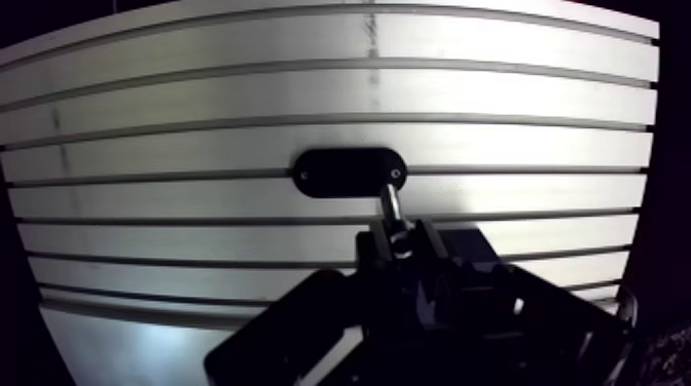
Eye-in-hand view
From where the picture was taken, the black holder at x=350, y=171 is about 35.7 cm away.
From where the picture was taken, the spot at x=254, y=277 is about 41.2 cm away.
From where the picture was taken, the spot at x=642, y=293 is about 42.7 cm away.
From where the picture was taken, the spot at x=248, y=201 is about 38.2 cm away.
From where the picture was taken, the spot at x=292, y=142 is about 36.1 cm away.
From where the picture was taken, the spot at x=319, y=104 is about 34.8 cm away.
